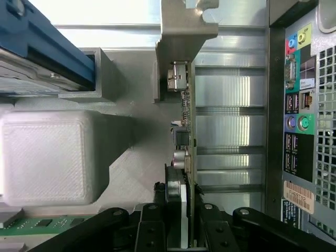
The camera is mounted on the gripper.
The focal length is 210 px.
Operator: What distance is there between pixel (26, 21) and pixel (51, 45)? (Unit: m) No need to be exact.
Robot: around 0.02 metres
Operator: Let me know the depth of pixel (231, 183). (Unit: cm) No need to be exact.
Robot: around 21 centimetres
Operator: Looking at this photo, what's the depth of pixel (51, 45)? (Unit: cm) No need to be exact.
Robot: around 10 centimetres
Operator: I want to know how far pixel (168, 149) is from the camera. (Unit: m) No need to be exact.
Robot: around 0.20 metres
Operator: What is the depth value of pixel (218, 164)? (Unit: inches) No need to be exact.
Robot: around 8 inches
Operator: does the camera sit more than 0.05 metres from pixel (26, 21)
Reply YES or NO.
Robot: YES
